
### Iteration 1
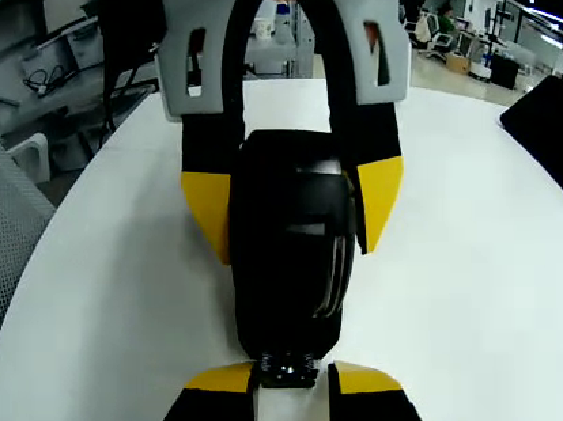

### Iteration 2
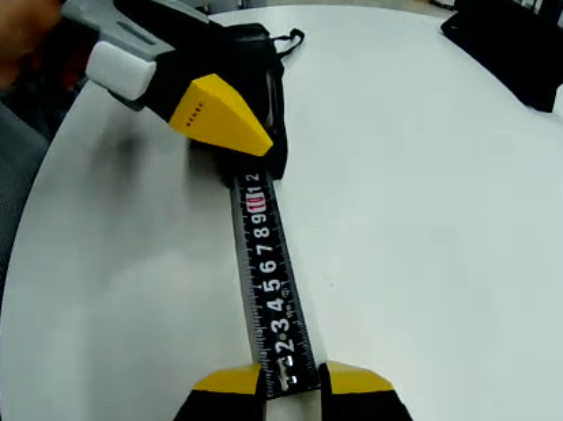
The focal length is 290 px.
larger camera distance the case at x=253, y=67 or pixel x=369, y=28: Pixel x=369, y=28
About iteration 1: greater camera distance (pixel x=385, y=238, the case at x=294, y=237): Pixel x=385, y=238
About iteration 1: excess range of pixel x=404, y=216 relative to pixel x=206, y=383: 4.6 in
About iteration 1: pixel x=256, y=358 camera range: 4.5 in
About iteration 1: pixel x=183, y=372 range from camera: 4.7 in
